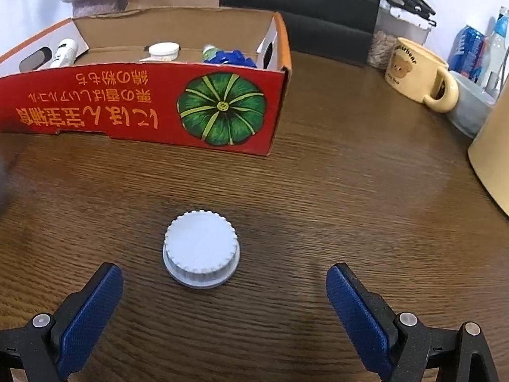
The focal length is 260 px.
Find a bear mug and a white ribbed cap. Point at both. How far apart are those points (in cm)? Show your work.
Bear mug: at (416, 72), depth ~ 27.7 cm
White ribbed cap: at (201, 253), depth ~ 12.3 cm
Gap in the image plane ~ 34.7 cm
Depth gap = 27.7 - 12.3 = 15.4 cm
Distance = sqrt(gap in the image plane**2 + depth gap**2) = sqrt(34.7**2 + 15.4**2) = 38.0 cm
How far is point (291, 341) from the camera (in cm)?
11.0
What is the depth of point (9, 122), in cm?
19.9
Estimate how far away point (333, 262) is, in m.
0.139
